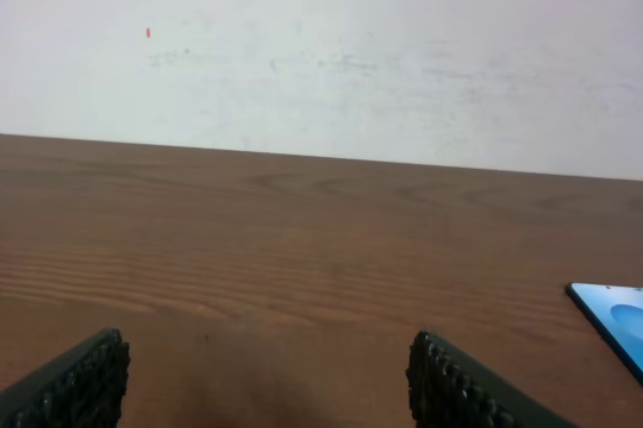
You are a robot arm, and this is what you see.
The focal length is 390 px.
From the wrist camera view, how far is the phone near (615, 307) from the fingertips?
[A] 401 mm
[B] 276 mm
[A]
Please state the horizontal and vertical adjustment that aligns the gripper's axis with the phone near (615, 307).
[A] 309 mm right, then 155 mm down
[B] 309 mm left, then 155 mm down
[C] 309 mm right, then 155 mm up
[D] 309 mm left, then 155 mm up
[A]
